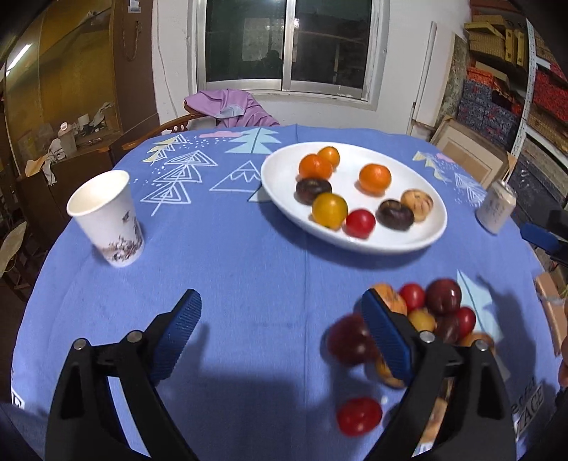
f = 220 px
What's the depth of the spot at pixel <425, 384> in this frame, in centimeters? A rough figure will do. 4 cm
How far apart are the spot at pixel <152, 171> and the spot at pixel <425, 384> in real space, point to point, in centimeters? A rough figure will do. 43 cm
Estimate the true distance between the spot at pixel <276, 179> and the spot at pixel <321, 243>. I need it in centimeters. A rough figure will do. 11 cm
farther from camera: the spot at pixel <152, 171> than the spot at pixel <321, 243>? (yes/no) yes
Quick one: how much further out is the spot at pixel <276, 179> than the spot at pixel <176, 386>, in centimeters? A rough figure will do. 16 cm
